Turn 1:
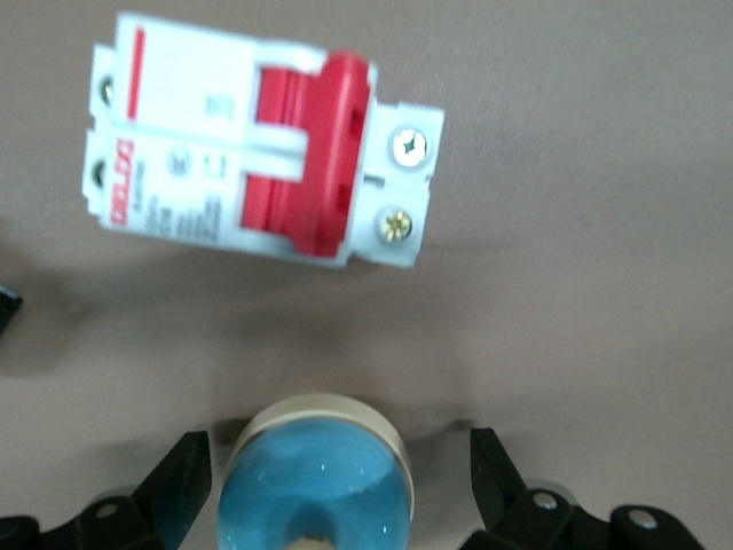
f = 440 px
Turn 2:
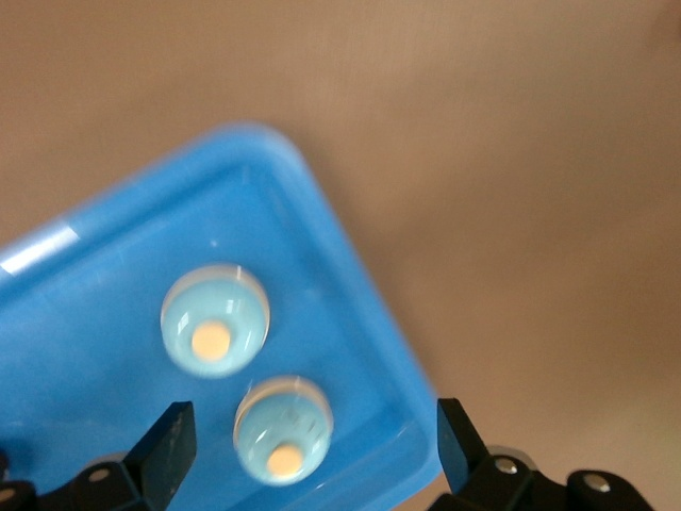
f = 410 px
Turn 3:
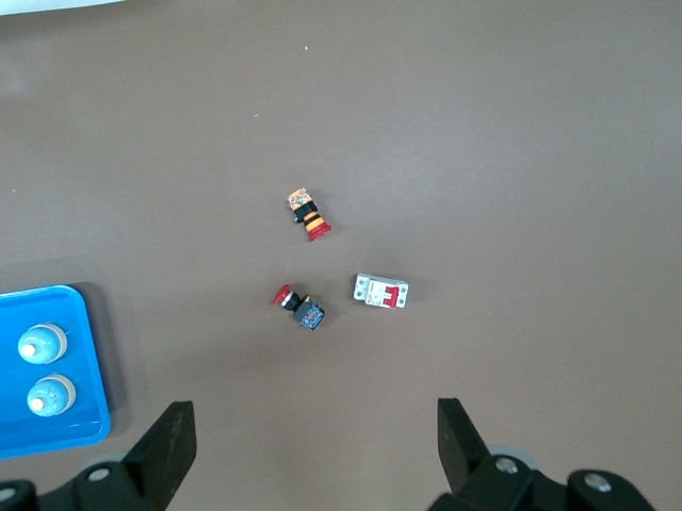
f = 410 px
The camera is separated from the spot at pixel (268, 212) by 65 centimeters.
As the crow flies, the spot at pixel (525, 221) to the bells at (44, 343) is 78 centimeters.
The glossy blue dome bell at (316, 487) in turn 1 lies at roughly 12 centimeters from the camera.
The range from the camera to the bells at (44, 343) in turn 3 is 63 centimeters.
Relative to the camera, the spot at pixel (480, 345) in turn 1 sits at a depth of 15 centimeters.
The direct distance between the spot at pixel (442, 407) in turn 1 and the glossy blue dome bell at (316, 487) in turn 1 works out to 5 centimeters.
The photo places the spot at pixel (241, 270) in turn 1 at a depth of 14 centimeters.
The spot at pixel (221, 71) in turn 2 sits 24 centimeters from the camera.
